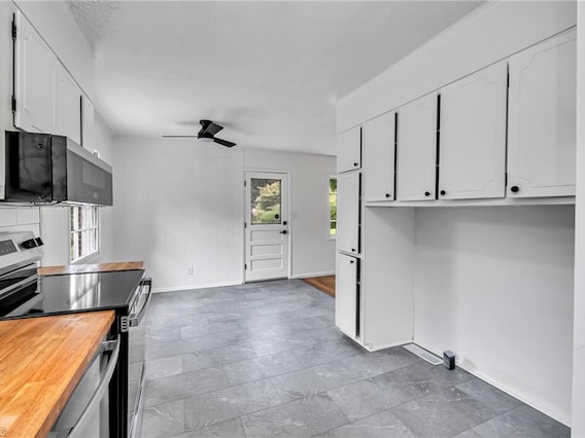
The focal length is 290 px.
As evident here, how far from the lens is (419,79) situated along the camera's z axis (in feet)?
6.78

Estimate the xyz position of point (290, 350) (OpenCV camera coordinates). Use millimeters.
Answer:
(-15, 1201, 2683)

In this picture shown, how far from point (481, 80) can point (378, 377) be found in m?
2.11

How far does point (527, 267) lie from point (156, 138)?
15.3 feet

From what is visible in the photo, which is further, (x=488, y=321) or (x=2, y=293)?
(x=488, y=321)

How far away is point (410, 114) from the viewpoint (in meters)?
2.15

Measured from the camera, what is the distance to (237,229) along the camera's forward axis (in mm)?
5012

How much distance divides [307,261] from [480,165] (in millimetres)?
4141

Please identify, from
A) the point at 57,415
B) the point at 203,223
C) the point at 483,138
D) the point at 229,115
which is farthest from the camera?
the point at 203,223

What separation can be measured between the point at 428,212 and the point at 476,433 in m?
1.62

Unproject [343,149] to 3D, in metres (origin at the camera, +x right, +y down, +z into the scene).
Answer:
(0.49, -0.68, 2.85)

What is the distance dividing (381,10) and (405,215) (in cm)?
167

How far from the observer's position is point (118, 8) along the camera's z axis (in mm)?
1638

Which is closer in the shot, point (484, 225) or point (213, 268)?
point (484, 225)

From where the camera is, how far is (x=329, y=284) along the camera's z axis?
503 centimetres

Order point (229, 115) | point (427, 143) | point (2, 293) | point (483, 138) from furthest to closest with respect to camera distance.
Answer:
point (229, 115), point (427, 143), point (483, 138), point (2, 293)

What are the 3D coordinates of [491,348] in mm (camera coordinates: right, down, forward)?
(1466, 951, 2164)

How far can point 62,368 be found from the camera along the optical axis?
78cm

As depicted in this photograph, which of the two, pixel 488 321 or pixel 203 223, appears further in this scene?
pixel 203 223

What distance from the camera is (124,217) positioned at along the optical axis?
4.34 meters

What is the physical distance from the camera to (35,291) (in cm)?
145

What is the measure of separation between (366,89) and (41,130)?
90.5 inches

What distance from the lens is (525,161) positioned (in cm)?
145
